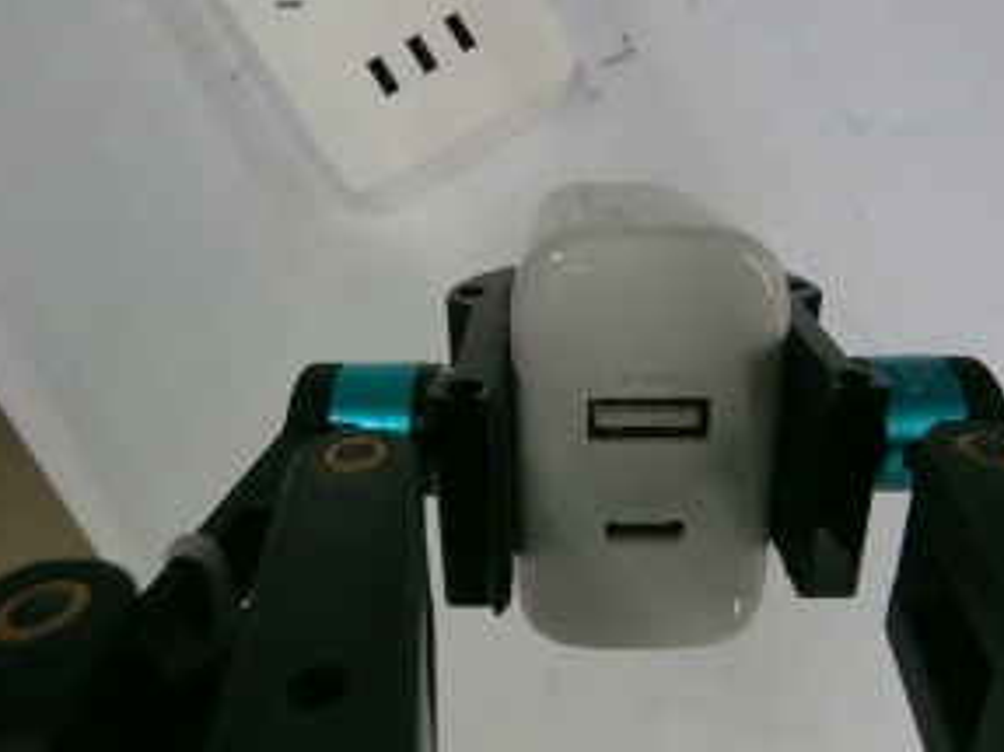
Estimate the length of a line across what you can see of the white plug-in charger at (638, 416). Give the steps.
Physical span ≈ 3.2 cm
Opposite edges: (519, 416), (778, 416)
Span in the image = 778 - 519 = 259 px
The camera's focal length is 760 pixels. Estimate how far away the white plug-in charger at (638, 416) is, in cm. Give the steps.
Distance = focal length · physical span / span in the image = 760 · 3.2 / 259 = 9.4 cm
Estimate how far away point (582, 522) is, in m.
0.097
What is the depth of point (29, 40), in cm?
24.9
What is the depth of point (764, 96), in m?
0.277
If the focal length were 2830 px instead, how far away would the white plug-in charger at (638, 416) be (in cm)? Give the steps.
Distance = focal length · physical span / span in the image = 2830 · 3.2 / 259 = 35.0 cm
